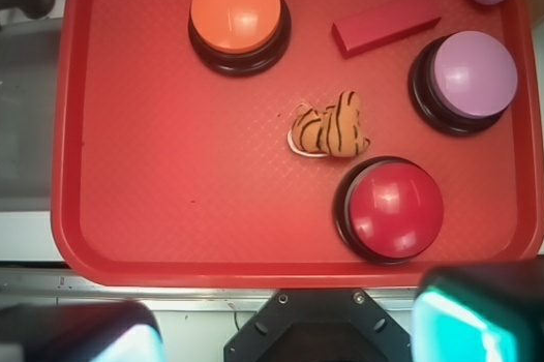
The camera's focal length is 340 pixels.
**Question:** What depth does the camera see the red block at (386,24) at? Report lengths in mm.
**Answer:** It's roughly 282 mm from the lens.

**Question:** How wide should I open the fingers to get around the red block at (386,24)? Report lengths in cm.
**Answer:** 3.2 cm or so.

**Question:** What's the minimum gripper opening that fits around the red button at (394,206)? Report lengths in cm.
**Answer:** I'd put it at 7.4 cm.

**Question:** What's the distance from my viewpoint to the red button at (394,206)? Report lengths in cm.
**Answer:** Depth: 24.8 cm.

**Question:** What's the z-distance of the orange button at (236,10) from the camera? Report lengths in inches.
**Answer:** About 10.2 in.

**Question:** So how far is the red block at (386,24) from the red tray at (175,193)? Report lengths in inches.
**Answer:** 8.9 in or so.

